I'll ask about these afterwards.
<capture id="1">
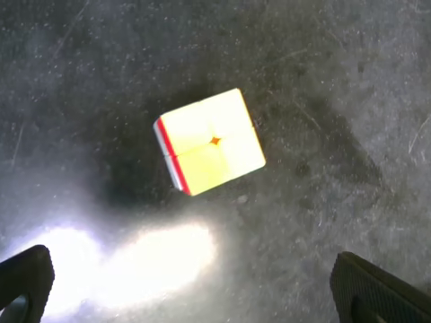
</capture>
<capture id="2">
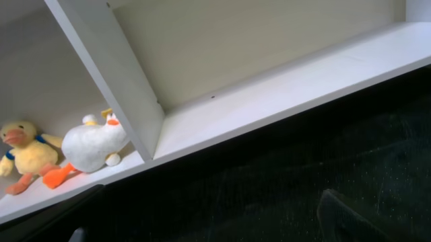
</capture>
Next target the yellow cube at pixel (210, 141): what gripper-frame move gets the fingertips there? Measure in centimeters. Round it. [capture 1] You'd move 1 cm right, 0 cm up and 8 cm forward.
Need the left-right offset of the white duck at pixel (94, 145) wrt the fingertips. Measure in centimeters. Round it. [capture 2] About 19 cm left.
